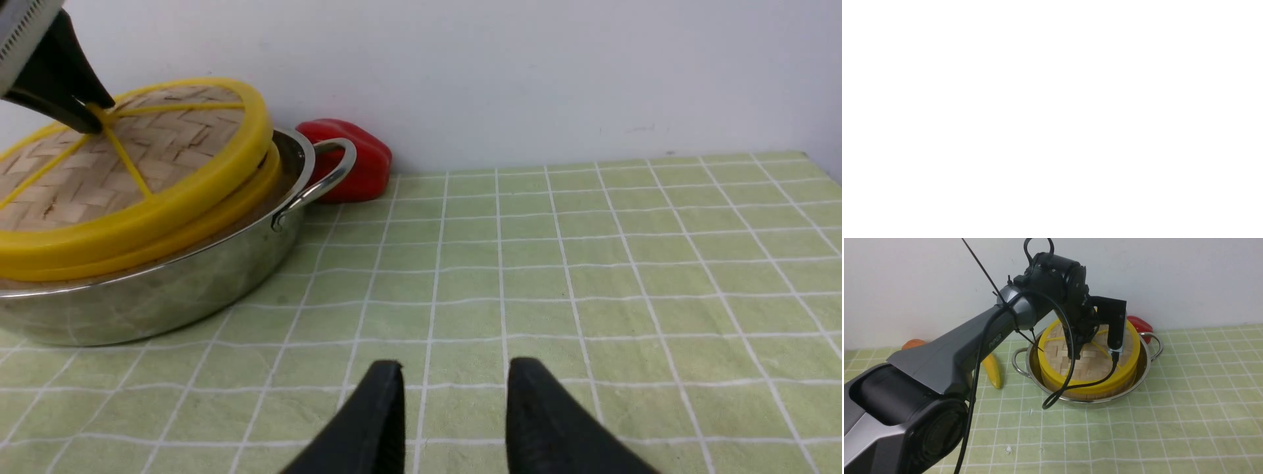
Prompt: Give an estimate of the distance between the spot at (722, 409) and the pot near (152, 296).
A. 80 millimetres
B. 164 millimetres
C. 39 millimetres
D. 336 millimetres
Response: D

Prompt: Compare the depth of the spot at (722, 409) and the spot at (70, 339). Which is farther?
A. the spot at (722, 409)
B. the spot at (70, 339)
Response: B

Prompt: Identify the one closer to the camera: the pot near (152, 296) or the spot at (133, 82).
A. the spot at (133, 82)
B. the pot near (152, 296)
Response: B

